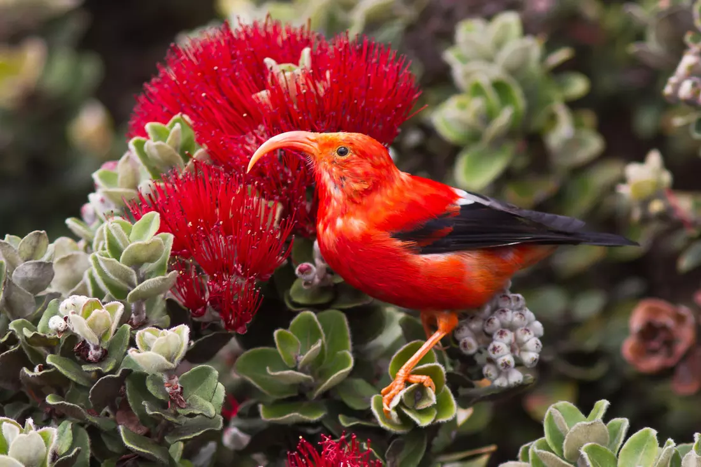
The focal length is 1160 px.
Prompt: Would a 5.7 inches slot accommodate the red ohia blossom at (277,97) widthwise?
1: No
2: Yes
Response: 2: Yes

